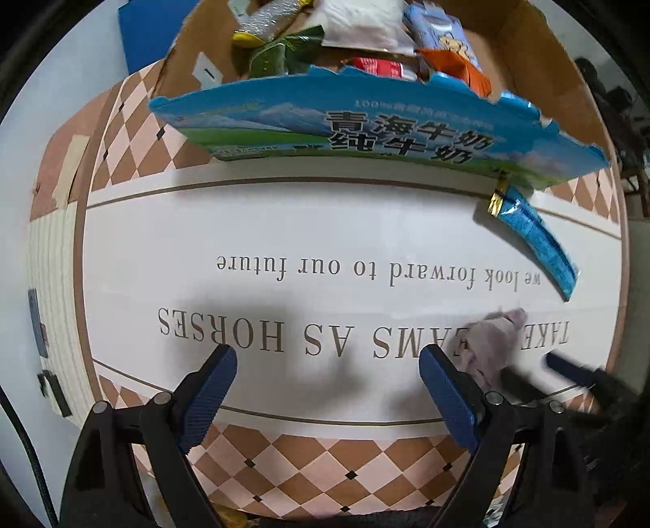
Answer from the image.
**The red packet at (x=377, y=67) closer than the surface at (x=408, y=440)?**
yep

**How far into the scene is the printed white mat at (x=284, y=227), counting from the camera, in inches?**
It's about 8.3 inches away.

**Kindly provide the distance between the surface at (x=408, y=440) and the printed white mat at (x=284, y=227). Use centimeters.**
Around 25.1 centimeters.

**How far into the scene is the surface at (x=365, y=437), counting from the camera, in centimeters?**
It's roughly 21.6 centimeters from the lens.

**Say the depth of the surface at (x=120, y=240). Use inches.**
About 8.7 inches.

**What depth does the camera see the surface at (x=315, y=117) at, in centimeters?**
I'd estimate 13.5 centimeters.

